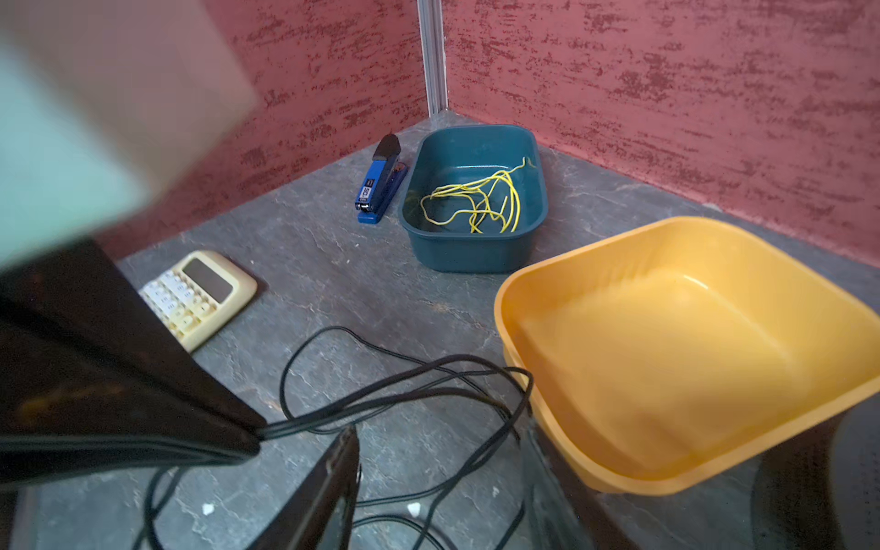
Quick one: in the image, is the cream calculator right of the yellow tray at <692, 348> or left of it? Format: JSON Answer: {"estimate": "left"}
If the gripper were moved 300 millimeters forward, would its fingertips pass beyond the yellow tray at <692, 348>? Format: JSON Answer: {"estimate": true}
